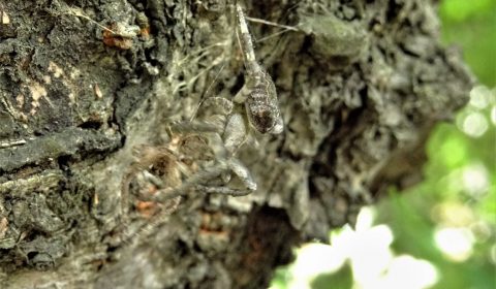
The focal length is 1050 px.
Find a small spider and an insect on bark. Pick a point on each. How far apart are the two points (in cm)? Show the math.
Small spider: at (211, 138), depth ≈ 10.7 cm
Insect on bark: at (256, 86), depth ≈ 10.7 cm
Difference across the image ≈ 0.7 cm
Depth difference = 10.7 - 10.7 = 0.0 cm
Distance = √(difference across the image² + depth difference²) = √(0.7² + 0.0²) = 0.7 cm
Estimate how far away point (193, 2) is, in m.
0.104
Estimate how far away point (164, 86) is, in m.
0.106
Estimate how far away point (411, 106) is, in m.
0.132
